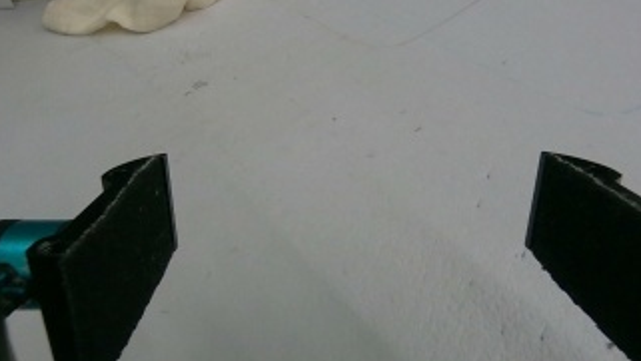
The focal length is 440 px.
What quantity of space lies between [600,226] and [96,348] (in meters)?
0.088

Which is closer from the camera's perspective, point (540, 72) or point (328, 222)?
point (328, 222)

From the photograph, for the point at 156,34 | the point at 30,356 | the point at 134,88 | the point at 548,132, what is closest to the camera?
the point at 30,356

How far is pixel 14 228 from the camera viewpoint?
2.73 inches

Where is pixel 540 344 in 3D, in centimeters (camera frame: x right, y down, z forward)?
(7.6, 5.7, 15.6)

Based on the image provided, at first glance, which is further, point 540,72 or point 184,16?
point 184,16

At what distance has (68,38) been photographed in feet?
0.933

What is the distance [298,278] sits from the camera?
171 millimetres

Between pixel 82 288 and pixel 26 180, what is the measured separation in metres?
0.174

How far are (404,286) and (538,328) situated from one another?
0.158 ft

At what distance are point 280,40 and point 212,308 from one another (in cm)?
18.5

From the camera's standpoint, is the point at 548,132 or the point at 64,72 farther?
the point at 64,72

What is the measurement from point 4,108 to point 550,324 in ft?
0.941

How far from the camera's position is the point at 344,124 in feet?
0.752

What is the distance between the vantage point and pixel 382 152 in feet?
0.709

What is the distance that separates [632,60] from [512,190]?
14.9 centimetres

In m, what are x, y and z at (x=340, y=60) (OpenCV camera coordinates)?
(0.012, -0.075, 0.268)

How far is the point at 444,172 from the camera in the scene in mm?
208

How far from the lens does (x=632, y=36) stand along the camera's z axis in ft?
0.951

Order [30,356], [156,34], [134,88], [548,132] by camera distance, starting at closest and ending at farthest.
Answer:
1. [30,356]
2. [548,132]
3. [134,88]
4. [156,34]

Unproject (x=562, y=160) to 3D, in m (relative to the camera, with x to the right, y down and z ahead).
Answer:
(0.049, -0.004, 0.089)

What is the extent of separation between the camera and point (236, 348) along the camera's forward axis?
0.501 ft

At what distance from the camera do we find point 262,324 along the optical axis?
15.8 cm
